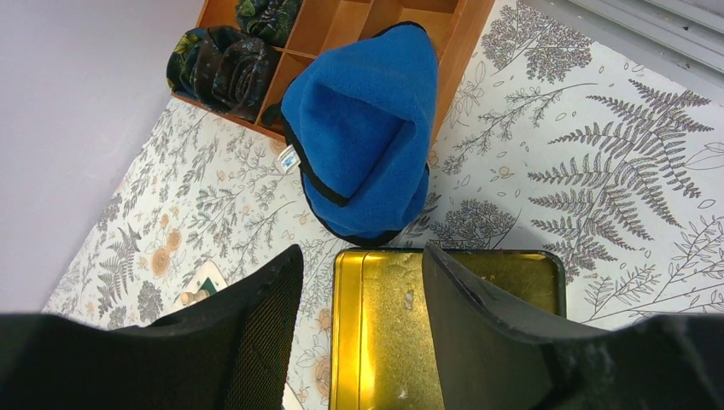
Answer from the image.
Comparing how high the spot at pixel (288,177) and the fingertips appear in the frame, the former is higher.
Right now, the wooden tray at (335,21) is 34.3 cm from the gripper tips.
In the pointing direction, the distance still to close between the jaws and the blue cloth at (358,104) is 15.0 cm.
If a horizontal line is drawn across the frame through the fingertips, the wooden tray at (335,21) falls above it.
